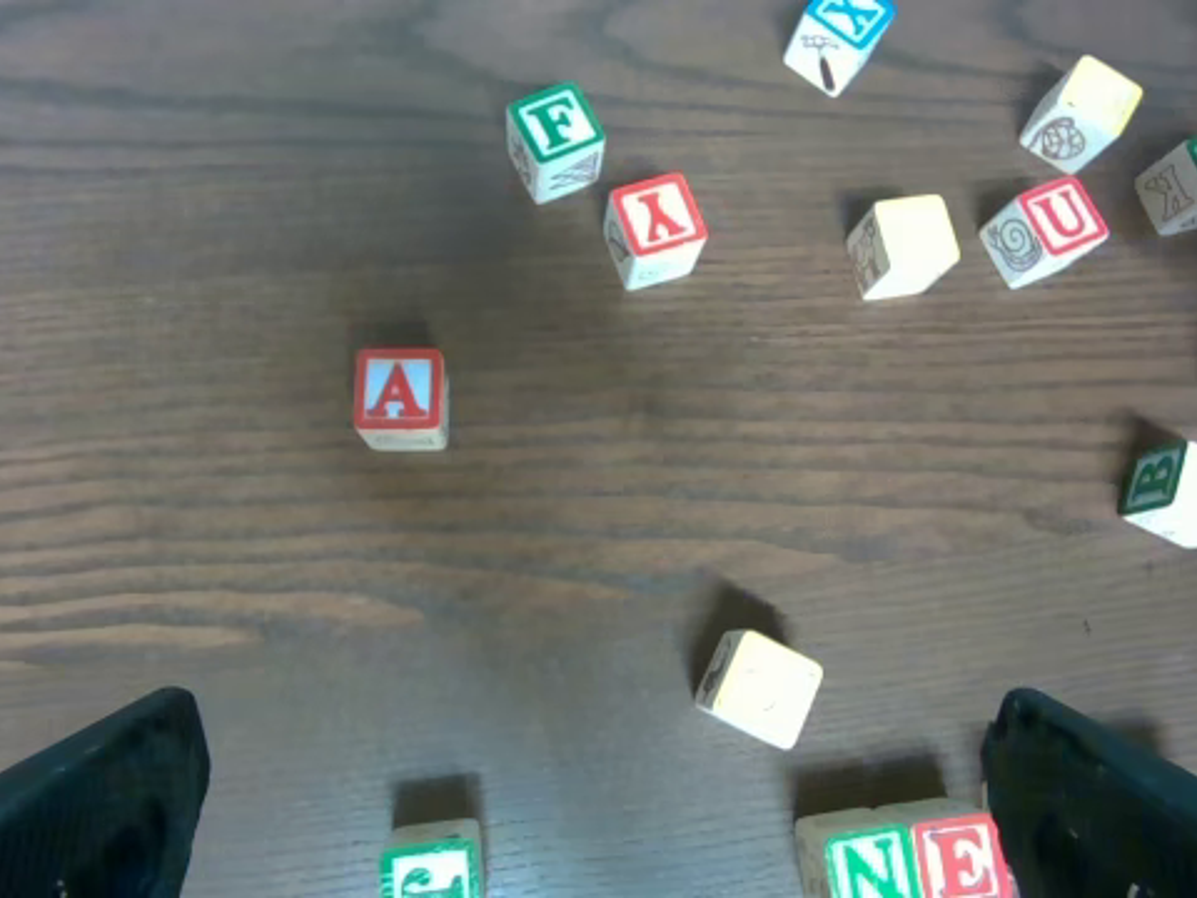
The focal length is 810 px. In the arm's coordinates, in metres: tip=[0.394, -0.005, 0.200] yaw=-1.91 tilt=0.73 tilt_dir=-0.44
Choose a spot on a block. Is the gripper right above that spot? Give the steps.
Block: at (764, 677)
Where the gripper would land: (529, 694)
Offset right in the image ≈ 0.078 m
Offset up in the image ≈ 0.007 m
Image right, in the arm's axes = (cos(yaw), sin(yaw)) = (cos(-1.91), sin(-1.91)) = (-0.333, -0.943)
Image up, in the arm's axes = (-sin(yaw), cos(yaw)) = (0.943, -0.333)
Move = offset right * image right + offset up * image up = 0.078 * (-0.333, -0.943) + 0.007 * (0.943, -0.333) = (-0.019, -0.076) m
Target = tip + move = (0.394, -0.005) + (-0.019, -0.076) = (0.375, -0.081) m
Length of the move = sqrt((-0.019)^2 + (-0.076)^2) = 0.078 m
Lined up (within 0.02 m)? 0.078 >= 0.02, so no
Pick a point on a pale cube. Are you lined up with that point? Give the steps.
Pale cube: at (1190, 495)
Where the gripper would land: (529, 694)
Offset right in the image ≈ 0.243 m
Offset up in the image ≈ 0.074 m
Image right, in the arm's axes = (cos(yaw), sin(yaw)) = (cos(-1.91), sin(-1.91)) = (-0.333, -0.943)
Image up, in the arm's axes = (-sin(yaw), cos(yaw)) = (0.943, -0.333)
Move = offset right * image right + offset up * image up = 0.243 * (-0.333, -0.943) + 0.074 * (0.943, -0.333) = (-0.011, -0.254) m
Target = tip + move = (0.394, -0.005) + (-0.011, -0.254) = (0.383, -0.259) m
Length of the move = sqrt((-0.011)^2 + (-0.254)^2) = 0.254 m
Lined up (within 0.02 m)? 0.254 >= 0.02, so no
